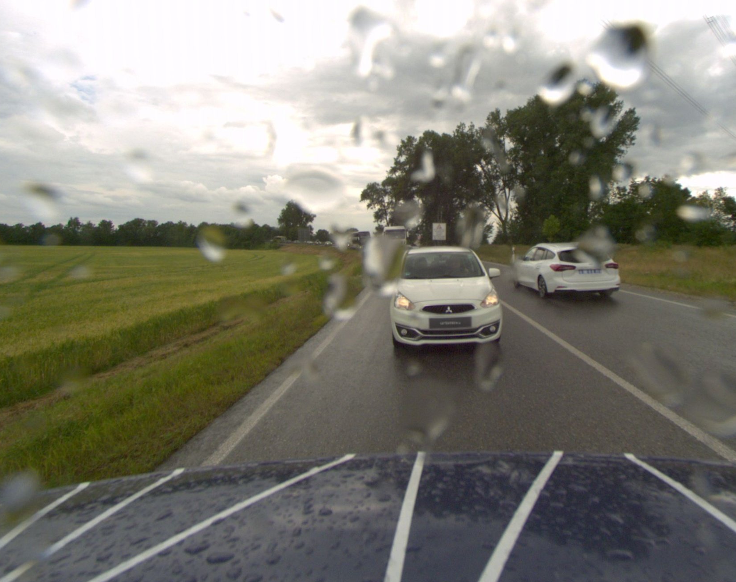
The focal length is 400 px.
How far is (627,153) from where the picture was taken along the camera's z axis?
65.5 m

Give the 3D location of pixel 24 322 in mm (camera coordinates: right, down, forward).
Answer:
(-9337, 764, 12821)

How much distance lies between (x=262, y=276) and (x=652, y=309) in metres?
24.2

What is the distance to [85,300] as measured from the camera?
1807 centimetres

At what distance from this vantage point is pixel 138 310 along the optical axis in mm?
14529

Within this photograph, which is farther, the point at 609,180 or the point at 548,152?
the point at 548,152

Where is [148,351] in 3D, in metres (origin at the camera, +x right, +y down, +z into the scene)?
(-4.84, 1.31, 10.16)

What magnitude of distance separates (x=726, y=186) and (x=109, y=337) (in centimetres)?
6261

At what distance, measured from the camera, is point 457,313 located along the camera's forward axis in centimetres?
590

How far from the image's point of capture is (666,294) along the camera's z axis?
10.4 m

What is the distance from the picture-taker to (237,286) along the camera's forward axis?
71.5 feet

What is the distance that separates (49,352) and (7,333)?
4.36 metres

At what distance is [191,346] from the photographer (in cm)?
1053

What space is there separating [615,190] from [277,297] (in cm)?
7276

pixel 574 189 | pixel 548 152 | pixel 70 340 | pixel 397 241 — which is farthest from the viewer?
pixel 548 152

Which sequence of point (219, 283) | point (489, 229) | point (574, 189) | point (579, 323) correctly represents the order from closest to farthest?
1. point (579, 323)
2. point (219, 283)
3. point (489, 229)
4. point (574, 189)

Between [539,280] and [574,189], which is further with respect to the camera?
[574,189]

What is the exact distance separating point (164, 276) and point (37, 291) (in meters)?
8.33

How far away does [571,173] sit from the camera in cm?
6552

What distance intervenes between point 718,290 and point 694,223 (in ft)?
132

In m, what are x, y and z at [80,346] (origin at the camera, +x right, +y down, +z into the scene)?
(-5.22, 0.96, 8.48)

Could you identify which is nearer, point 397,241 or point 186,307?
point 186,307

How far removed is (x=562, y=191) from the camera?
6349 centimetres
